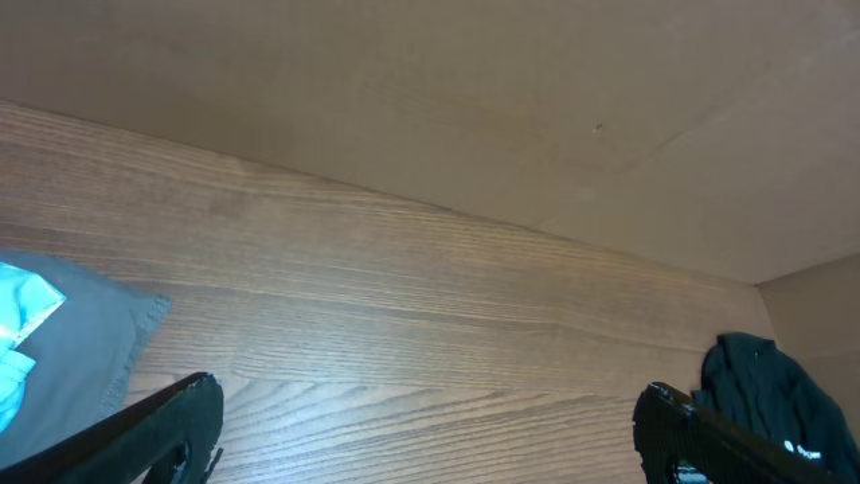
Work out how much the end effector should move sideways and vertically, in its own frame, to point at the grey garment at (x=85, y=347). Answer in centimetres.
left by 25.8 centimetres, then down by 13.9 centimetres

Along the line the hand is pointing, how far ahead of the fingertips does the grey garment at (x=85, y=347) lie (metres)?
0.184 metres

